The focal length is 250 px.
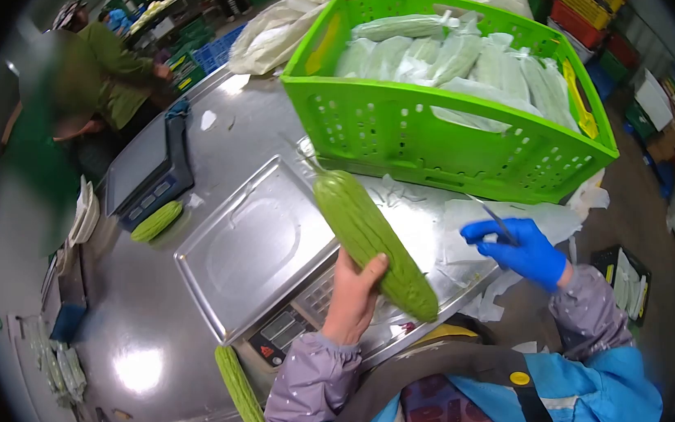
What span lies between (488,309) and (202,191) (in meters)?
1.309

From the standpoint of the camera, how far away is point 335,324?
0.272 m

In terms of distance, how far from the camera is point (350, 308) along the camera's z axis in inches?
10.56

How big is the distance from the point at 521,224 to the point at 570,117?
0.312m

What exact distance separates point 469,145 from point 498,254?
8.80 inches

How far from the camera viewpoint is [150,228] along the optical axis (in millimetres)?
592

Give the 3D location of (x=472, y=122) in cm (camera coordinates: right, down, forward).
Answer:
(23.6, -15.8, 38.1)

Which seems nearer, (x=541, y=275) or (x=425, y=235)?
(x=541, y=275)

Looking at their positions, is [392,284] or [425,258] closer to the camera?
[392,284]

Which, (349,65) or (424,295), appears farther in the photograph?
(349,65)

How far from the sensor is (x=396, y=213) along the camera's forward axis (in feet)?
1.776

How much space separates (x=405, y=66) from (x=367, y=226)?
37.1cm

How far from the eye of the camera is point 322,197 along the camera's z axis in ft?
0.840

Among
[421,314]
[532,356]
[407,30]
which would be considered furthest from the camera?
[407,30]

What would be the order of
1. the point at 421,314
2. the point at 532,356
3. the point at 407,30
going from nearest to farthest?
the point at 532,356, the point at 421,314, the point at 407,30

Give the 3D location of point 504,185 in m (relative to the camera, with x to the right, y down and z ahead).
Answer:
(0.350, -0.056, 0.446)

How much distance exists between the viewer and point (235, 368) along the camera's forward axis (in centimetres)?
44.2

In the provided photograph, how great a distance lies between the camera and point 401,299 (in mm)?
297

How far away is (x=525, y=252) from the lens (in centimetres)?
23.0

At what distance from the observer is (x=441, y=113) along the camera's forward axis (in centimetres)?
39.9

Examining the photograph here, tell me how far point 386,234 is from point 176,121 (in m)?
0.819

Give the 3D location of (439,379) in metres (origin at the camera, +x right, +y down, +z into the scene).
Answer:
(0.114, 0.190, 0.222)

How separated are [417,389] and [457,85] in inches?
18.98
